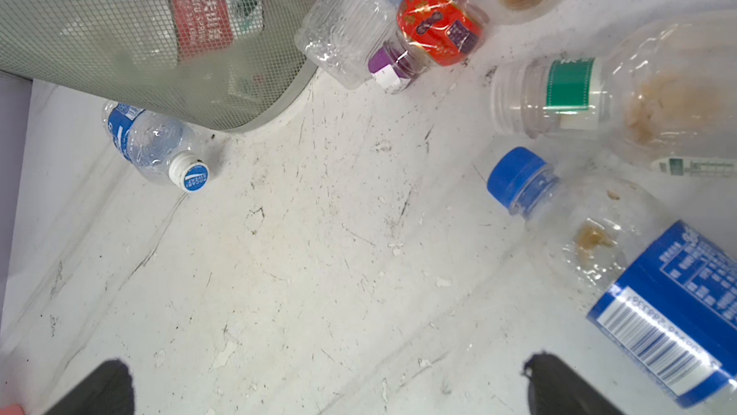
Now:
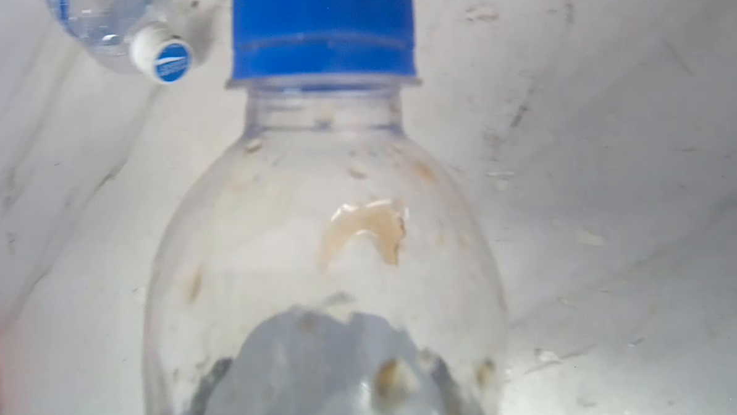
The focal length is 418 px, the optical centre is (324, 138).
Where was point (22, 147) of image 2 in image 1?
[72, 244]
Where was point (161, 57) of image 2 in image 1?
[188, 174]
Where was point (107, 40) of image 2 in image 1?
[153, 163]
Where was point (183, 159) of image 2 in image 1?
[199, 247]
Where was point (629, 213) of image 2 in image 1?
[461, 264]
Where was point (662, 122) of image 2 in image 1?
[474, 209]
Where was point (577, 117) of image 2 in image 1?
[433, 207]
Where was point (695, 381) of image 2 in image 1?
[499, 366]
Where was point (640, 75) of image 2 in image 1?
[462, 183]
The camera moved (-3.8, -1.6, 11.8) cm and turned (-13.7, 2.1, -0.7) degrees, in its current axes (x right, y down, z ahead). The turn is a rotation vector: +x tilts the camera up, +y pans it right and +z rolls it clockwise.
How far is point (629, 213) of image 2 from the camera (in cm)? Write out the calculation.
In image 1: (461, 264)
Lens distortion: small, but non-square pixels can throw off triangulation
Estimated depth ≈ 15.4 cm
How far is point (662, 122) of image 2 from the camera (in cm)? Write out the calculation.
In image 1: (474, 209)
Lens distortion: small
With the camera's turn undone = (474, 209) rotated by (13.7, -2.1, 0.7) degrees = (455, 110)
Parallax in x = 455 - 662 = -207 px
Pixels from centre = 455 - 324 = 131 px
Depth = (focal length · move right - pixels from centre · move ahead) / parallax = (418 · (-3.8) - 131 · 11.8) / (-207) = (-1588.4 - 1545.8) / (-207) = -3134.2 / (-207) = 15.1 cm
